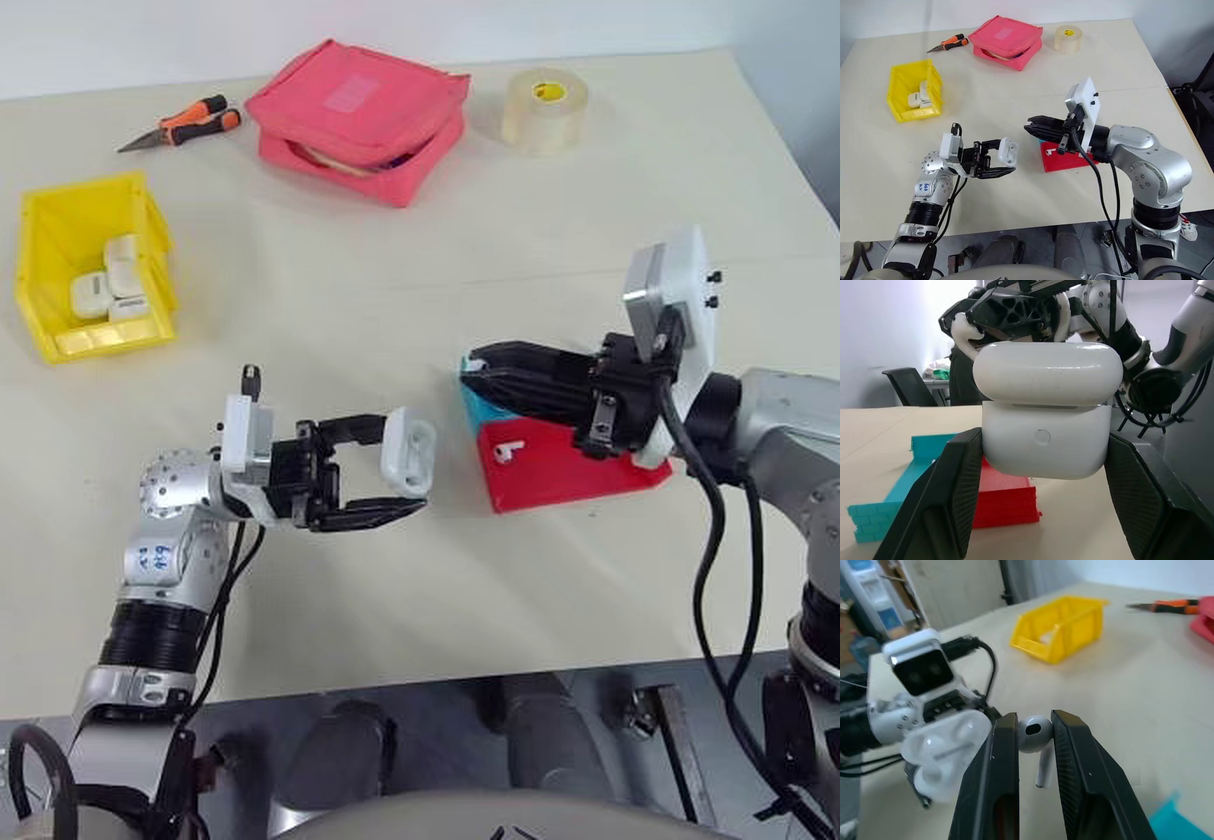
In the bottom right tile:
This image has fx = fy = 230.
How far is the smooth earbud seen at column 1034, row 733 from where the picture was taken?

9.7 cm

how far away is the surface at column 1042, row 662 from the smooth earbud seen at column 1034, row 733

40.1 cm

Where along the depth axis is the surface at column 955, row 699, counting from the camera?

21.0 cm

